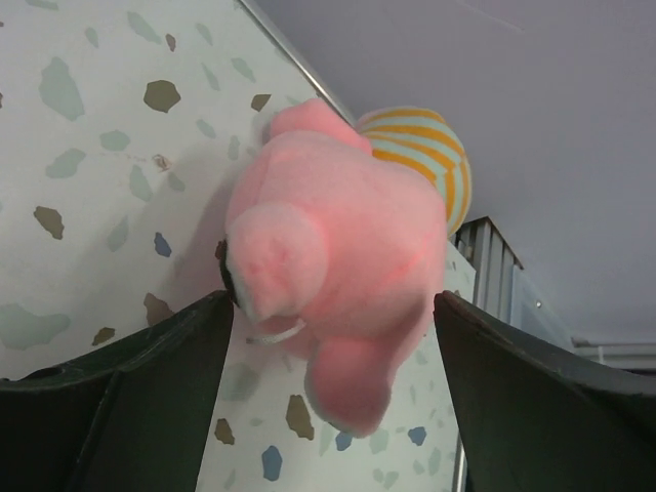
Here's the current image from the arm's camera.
Prompt: Do you know how far the fingertips are from the pink toy, in centimetres?
Response: ~2.3cm

